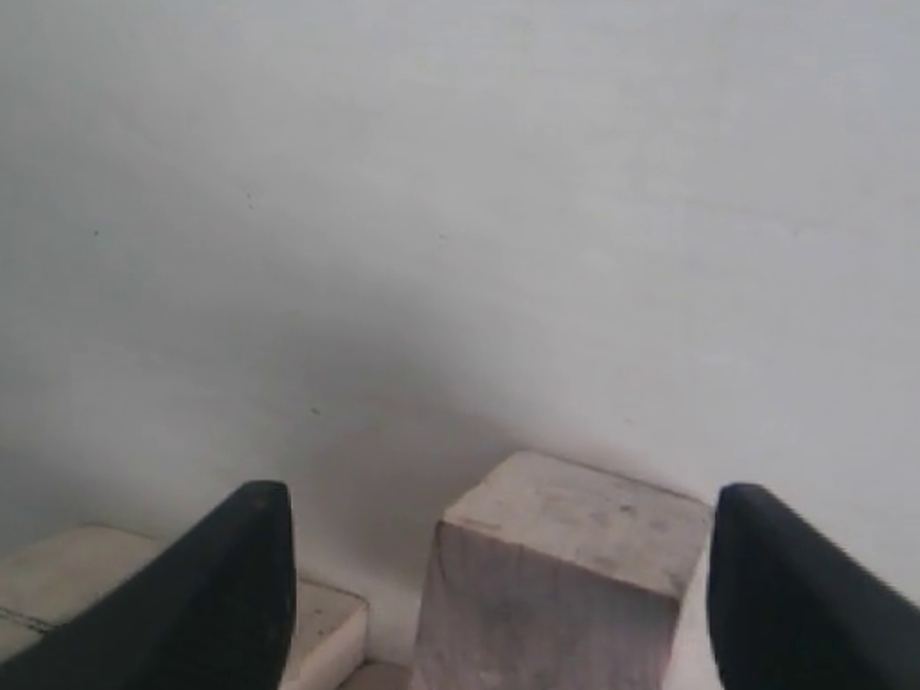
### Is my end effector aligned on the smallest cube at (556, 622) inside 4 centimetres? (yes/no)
yes

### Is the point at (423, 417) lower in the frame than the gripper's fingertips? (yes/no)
no

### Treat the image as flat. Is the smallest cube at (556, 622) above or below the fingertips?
below

